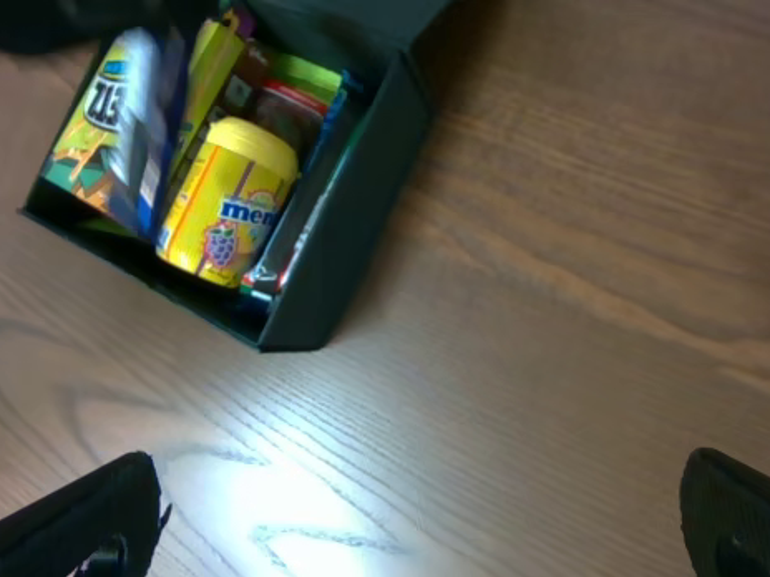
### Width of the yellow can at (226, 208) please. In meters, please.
Around 0.055 meters.

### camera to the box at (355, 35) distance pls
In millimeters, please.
Around 300 millimeters.

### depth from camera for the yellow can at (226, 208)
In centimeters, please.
Around 30.6 centimeters.

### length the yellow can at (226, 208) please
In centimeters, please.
Around 9.1 centimeters.

